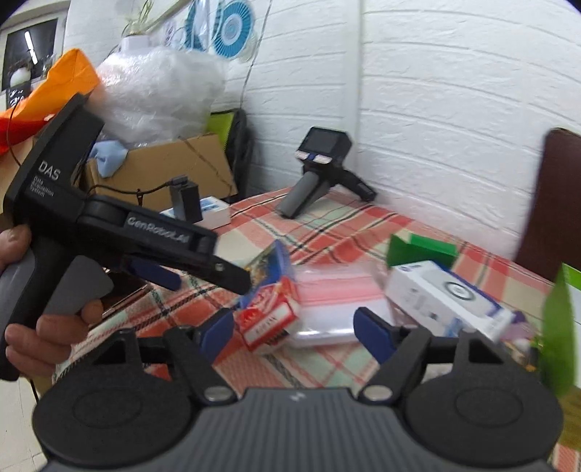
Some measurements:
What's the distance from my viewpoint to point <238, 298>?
about 27.8 cm
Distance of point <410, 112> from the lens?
about 42.1 cm
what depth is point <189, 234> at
about 14.2 cm
